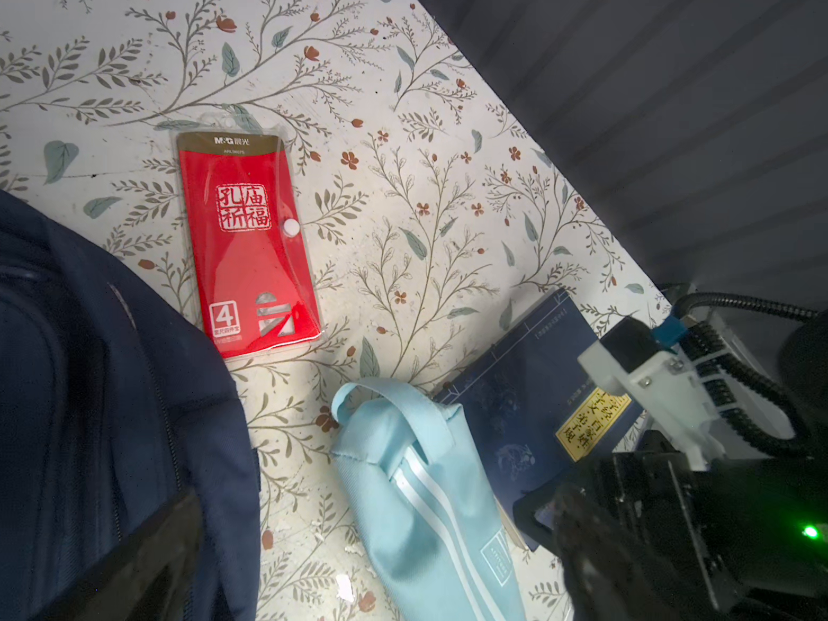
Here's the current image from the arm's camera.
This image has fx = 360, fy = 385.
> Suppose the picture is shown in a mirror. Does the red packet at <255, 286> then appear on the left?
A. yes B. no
B. no
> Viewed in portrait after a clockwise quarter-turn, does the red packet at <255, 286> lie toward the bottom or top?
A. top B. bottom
A. top
